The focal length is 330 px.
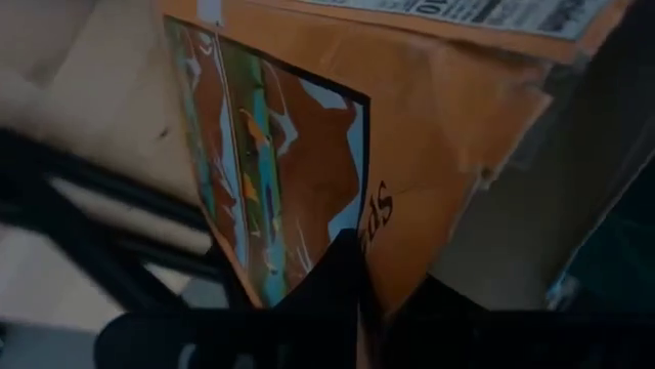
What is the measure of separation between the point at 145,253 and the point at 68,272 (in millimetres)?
74

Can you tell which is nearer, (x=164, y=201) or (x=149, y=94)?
(x=149, y=94)

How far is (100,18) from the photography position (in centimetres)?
26.6

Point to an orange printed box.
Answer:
(409,144)

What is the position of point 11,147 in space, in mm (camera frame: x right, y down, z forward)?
(-256, -33, 264)

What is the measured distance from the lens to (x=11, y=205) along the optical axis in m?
0.255

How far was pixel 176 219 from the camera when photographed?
0.364 metres

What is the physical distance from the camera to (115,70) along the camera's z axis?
286 mm

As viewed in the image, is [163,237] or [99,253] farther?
[163,237]

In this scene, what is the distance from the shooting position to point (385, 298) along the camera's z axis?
0.069m

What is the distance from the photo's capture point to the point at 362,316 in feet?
0.277

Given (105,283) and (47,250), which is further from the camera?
(47,250)

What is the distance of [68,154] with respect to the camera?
29.6cm

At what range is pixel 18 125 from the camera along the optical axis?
0.272m

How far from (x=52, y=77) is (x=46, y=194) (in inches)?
3.78

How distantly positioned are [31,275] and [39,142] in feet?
0.451

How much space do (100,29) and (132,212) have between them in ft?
0.563

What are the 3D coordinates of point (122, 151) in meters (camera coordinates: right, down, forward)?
(-0.200, -0.035, 0.317)
